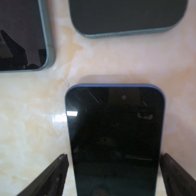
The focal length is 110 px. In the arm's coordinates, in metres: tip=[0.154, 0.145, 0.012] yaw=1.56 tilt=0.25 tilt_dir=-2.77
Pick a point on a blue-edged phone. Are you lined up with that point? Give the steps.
Blue-edged phone: pixel (115, 134)
Spot straight below the gripper: (112, 160)
Error right in the image ≈ 0.003 m
Error up in the image ≈ 0.024 m
Image right, in the arm's axes = (cos(yaw), sin(yaw)) = (cos(1.56), sin(1.56)) = (0.011, 1.000)
Image up, in the arm's axes = (-sin(yaw), cos(yaw)) = (-1.000, 0.011)
Move = error right × image right + error up × image up = 0.003 × (0.011, 1.000) + 0.024 × (-1.000, 0.011) = (-0.024, 0.003) m
Goal = tip + move = (0.154, 0.145) + (-0.024, 0.003) = (0.130, 0.148) m
Distance to move = √((-0.024)² + 0.003²) = 0.024 m
Lined up (within 0.02 m)? 0.024 ≥ 0.02, so no
